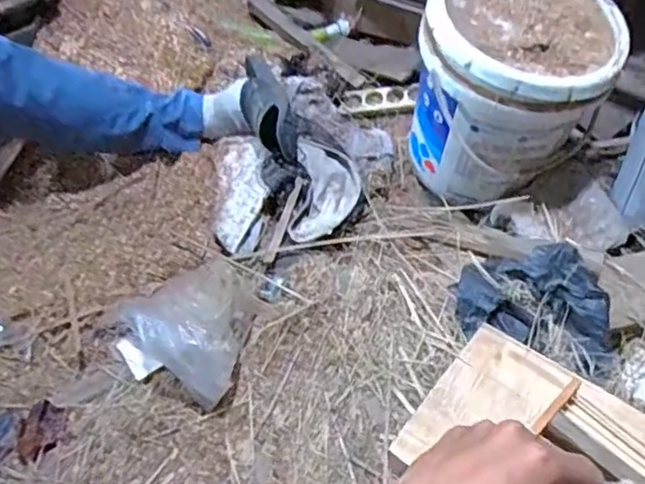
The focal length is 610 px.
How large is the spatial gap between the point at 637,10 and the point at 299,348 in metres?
0.907

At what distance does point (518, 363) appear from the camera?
675 millimetres

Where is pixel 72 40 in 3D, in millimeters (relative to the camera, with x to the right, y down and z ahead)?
(-462, -378, 1154)

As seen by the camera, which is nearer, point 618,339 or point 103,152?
point 618,339

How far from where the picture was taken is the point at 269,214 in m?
0.980

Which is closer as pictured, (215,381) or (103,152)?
(215,381)

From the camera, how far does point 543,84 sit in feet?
2.648

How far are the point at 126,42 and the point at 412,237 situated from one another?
682 millimetres

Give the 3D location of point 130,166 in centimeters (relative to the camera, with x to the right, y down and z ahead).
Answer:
(-33.6, -13.6, 110.3)

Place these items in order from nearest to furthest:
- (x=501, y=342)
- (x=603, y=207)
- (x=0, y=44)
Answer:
(x=501, y=342) < (x=0, y=44) < (x=603, y=207)

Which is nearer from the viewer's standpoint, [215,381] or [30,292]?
[215,381]

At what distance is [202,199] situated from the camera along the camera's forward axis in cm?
103.5

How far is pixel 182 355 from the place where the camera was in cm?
79.5

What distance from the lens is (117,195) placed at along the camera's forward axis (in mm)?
1085

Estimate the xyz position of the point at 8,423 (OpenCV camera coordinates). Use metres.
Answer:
(-0.391, 0.225, 0.815)

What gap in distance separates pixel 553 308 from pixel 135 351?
607 mm

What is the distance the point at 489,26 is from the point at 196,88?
24.15 inches

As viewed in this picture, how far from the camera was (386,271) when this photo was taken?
3.159 ft

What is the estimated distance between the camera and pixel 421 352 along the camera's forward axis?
2.909 ft

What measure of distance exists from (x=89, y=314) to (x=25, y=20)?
0.596 m

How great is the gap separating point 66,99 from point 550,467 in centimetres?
90.1

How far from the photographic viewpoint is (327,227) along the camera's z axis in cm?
96.8

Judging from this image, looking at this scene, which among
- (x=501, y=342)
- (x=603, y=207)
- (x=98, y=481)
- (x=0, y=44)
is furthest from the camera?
(x=603, y=207)
